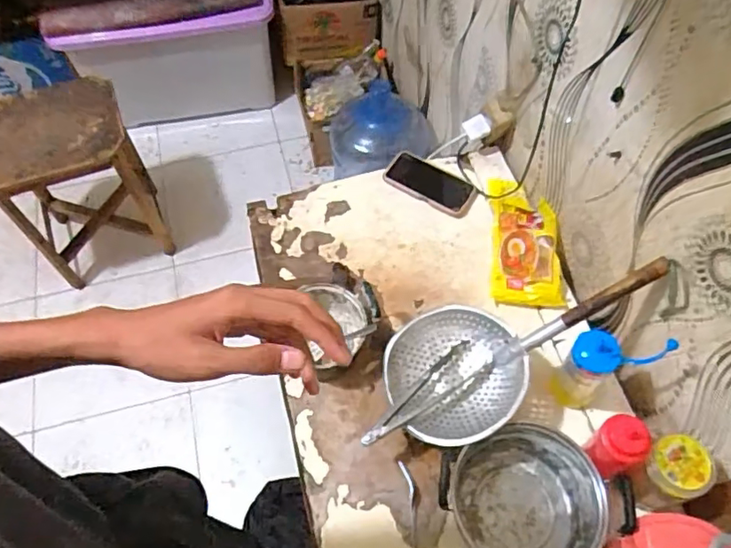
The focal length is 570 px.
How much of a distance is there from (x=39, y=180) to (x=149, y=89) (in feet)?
2.389

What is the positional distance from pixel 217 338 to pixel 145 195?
1.283 m

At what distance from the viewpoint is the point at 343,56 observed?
5.789 ft

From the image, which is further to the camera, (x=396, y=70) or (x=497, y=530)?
(x=396, y=70)

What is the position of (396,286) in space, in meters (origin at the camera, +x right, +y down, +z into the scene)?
(0.055, 0.022, 1.012)

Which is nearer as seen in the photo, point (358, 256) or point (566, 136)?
point (566, 136)

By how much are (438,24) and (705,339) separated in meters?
0.996

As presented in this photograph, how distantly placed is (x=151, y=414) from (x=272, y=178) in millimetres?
815

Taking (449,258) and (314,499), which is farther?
(449,258)

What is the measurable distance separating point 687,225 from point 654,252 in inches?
3.38

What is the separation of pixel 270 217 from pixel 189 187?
0.801 m

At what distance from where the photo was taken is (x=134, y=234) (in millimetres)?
1580

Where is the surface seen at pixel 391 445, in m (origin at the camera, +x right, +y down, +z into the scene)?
(0.039, 0.258, 0.875)

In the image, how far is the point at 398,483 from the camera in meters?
0.847

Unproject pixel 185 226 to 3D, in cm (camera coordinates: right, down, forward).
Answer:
(-55.6, -14.8, 177.5)

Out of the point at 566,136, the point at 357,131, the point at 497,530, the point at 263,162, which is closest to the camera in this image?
the point at 497,530

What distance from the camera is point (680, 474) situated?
0.702m

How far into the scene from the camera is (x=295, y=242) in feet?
3.451

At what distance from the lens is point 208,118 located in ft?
6.008

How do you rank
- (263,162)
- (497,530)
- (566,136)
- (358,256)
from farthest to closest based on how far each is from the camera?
(263,162) → (358,256) → (566,136) → (497,530)

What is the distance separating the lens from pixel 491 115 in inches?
42.11

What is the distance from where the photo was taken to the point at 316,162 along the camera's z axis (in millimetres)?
1857

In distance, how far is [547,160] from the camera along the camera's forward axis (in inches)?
39.59
